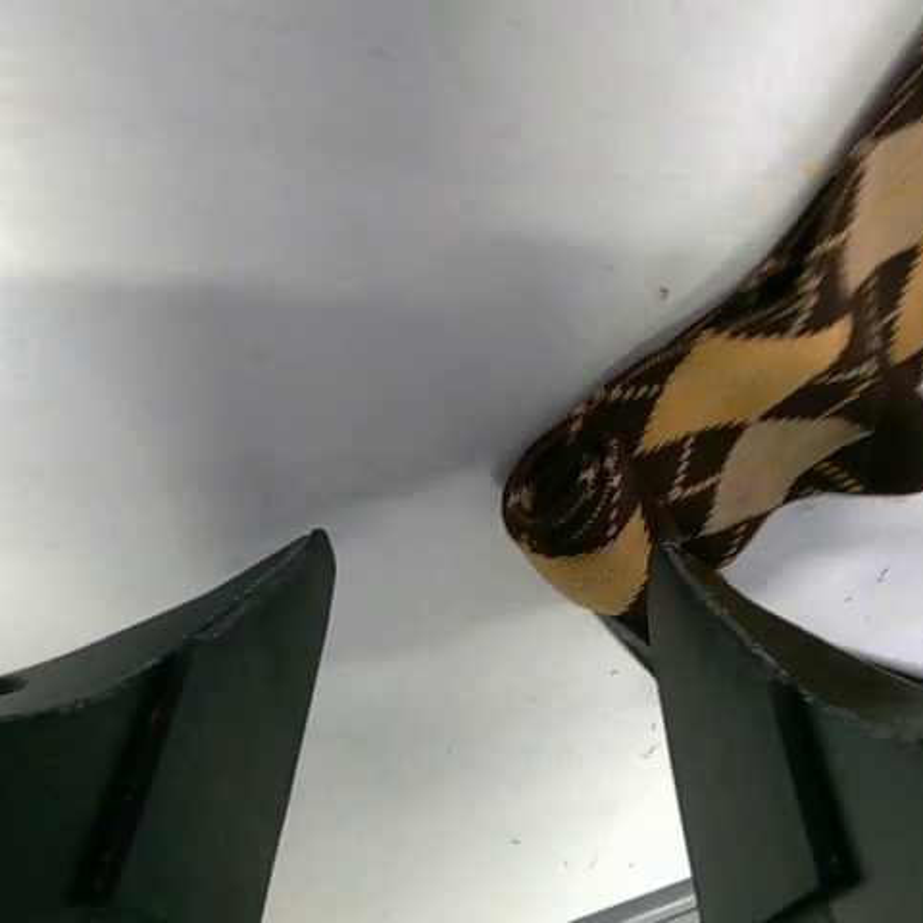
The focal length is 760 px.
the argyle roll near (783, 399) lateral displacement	right: 7.4 centimeters
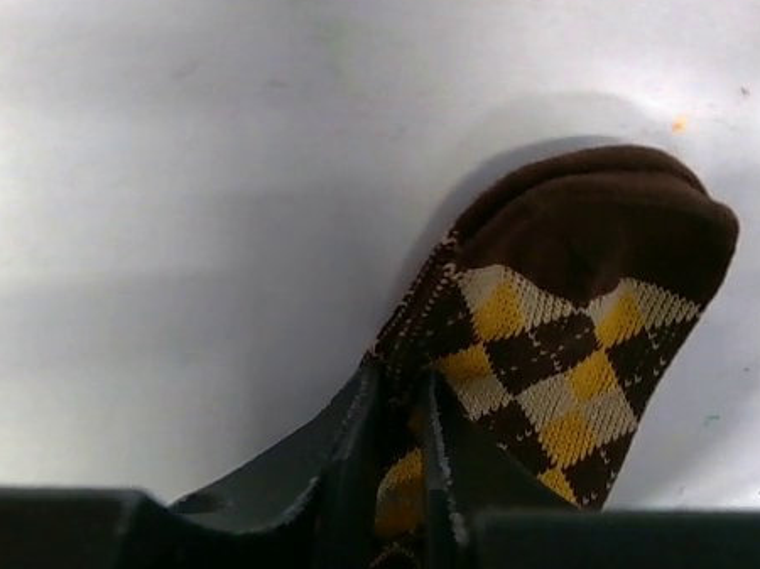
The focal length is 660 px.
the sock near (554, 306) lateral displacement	right: 3.5 centimeters
